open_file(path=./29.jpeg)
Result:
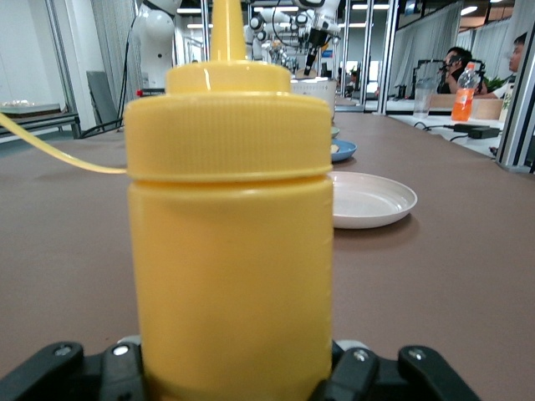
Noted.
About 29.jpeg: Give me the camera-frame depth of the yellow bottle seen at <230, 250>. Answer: 7.5 cm
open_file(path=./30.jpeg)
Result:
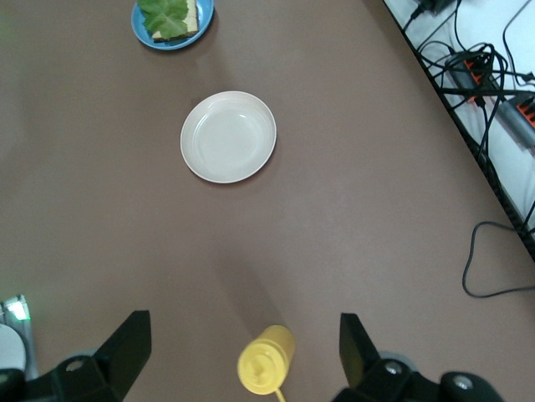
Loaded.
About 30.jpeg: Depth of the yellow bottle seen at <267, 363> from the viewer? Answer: 40.4 cm
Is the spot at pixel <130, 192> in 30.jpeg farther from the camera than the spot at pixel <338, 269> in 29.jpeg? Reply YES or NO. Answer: YES
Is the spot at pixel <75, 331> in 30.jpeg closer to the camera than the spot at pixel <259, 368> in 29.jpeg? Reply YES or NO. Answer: NO
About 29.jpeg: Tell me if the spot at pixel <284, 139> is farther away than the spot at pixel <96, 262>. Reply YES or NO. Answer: NO
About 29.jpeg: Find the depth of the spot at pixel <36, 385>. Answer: 8.8 cm
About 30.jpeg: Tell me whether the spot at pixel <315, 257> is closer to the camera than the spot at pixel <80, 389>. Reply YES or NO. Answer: NO
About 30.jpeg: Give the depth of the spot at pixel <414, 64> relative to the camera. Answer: 65.0 cm
